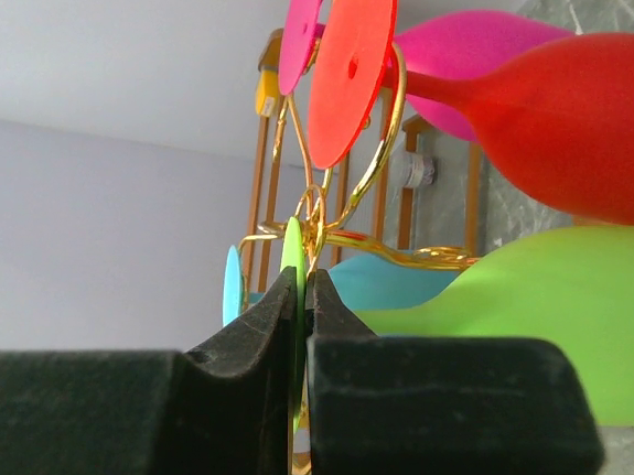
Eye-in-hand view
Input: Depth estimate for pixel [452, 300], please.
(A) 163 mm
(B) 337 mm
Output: A
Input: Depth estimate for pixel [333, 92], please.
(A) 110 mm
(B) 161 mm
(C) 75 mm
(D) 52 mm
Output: B
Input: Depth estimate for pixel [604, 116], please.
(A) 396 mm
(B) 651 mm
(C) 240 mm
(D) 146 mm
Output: D
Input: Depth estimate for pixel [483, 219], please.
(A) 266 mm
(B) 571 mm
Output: B
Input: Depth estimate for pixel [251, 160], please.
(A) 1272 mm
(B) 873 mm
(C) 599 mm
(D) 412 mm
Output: B
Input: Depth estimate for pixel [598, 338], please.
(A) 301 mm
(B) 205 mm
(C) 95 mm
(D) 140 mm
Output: D
